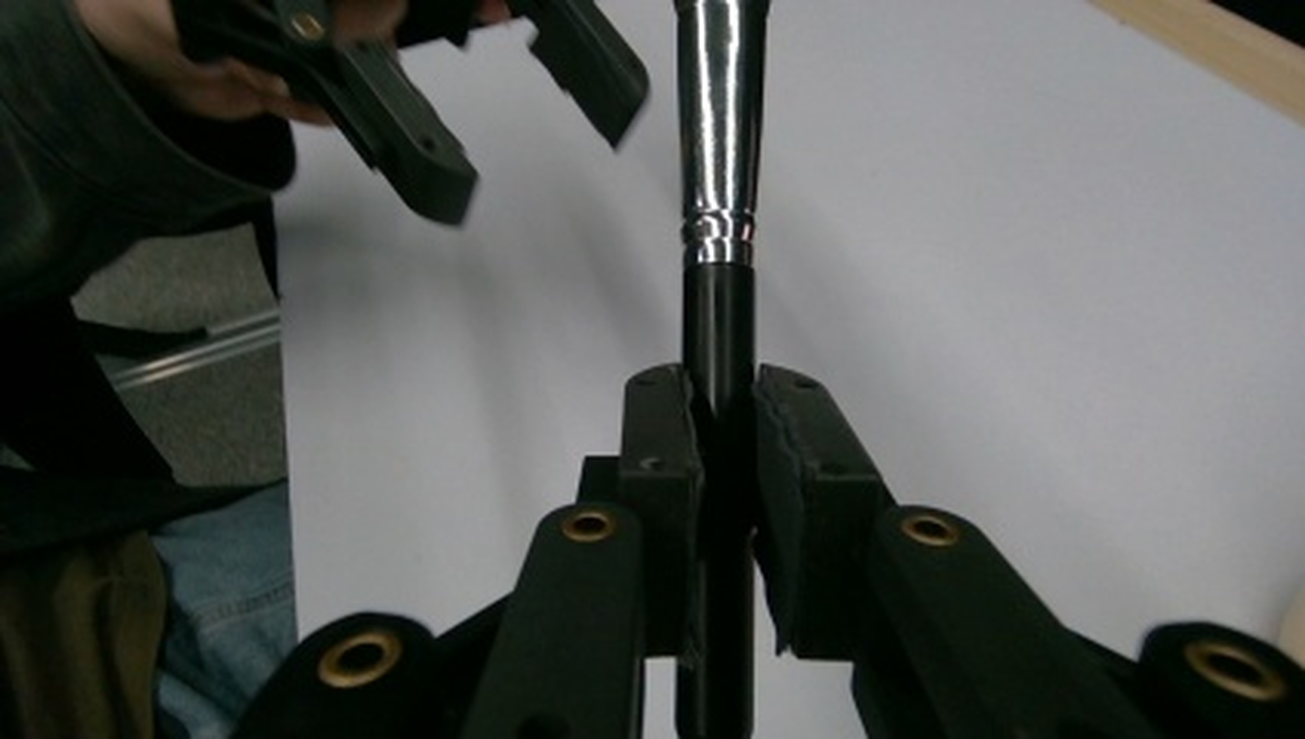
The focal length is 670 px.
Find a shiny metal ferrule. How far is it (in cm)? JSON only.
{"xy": [718, 84], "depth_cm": 9.1}
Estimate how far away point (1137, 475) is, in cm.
23.3
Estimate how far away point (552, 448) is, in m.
0.27
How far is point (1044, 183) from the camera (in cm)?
32.3
